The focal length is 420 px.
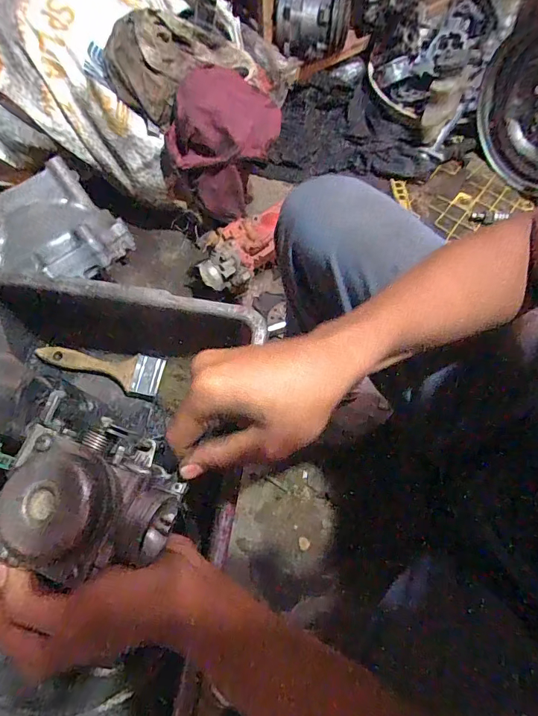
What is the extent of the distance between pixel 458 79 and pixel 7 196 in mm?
1044

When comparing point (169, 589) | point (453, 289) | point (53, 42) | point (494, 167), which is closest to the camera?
point (169, 589)

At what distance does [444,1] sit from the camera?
3.909 ft

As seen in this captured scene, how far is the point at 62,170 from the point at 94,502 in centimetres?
55.9

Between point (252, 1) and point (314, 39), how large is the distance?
176 mm

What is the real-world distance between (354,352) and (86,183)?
0.841 meters

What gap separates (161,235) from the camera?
0.967m

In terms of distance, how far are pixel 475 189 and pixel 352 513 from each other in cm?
84.2

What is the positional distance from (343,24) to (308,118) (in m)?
0.262

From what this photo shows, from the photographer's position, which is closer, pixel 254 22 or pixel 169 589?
pixel 169 589

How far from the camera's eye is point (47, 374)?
0.481 meters

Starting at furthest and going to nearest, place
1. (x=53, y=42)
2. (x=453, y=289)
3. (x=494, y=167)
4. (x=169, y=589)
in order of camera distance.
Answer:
1. (x=494, y=167)
2. (x=53, y=42)
3. (x=453, y=289)
4. (x=169, y=589)

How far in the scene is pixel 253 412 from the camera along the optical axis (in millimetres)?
237

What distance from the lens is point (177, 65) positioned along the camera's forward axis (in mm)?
768

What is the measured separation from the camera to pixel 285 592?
70.9 cm

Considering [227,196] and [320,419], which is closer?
[320,419]

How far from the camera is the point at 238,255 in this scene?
852mm

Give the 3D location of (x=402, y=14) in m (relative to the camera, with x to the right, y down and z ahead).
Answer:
(0.344, -0.888, 1.073)

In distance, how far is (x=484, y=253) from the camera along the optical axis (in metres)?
0.345

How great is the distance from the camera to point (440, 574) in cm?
44.4

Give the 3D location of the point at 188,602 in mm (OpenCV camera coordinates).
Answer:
(-47, 141, 239)

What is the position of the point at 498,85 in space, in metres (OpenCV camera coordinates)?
(0.577, -0.684, 1.043)

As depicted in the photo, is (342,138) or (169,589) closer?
(169,589)
